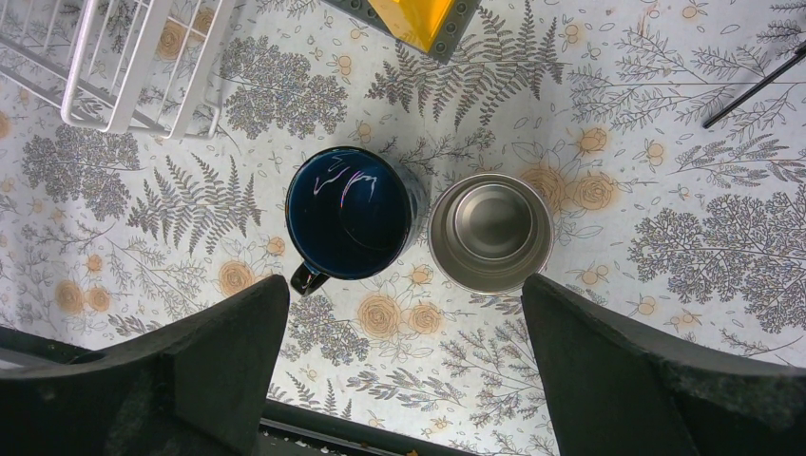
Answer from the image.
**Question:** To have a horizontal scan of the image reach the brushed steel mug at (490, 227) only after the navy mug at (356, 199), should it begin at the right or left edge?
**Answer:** left

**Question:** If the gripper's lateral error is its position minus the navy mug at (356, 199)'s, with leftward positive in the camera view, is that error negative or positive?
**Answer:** negative

